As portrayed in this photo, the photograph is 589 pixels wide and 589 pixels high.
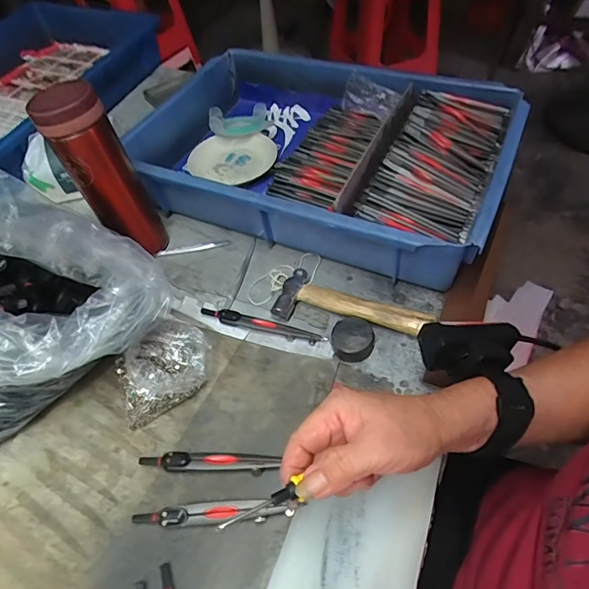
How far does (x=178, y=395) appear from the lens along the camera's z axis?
390 millimetres

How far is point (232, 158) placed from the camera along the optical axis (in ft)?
2.023

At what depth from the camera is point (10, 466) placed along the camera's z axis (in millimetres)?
380

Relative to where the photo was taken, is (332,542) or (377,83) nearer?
(332,542)

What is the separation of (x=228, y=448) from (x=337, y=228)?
22.4 centimetres

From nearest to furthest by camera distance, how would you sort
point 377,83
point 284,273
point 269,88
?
1. point 284,273
2. point 377,83
3. point 269,88

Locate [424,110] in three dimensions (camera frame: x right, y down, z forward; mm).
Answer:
(157, -221, 527)

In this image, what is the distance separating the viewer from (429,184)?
473 mm

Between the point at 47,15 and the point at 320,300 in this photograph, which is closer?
the point at 320,300

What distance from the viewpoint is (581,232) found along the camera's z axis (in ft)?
4.472

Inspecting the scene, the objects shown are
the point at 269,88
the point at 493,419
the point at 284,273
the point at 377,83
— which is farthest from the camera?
the point at 269,88

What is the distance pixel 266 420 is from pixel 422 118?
386mm

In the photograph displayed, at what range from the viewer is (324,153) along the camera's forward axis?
0.568m

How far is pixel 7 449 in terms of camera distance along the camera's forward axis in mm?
391

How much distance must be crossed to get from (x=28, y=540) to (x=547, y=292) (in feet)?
2.761

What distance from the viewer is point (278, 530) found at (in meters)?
0.330

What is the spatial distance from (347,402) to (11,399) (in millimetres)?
287

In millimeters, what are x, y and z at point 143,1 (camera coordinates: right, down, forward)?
(-738, -1437, 2148)

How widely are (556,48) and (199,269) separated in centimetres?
220.9

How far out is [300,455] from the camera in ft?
0.901

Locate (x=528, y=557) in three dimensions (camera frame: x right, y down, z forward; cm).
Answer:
(14.7, 16.5, 27.5)

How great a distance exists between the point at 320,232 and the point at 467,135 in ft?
0.752
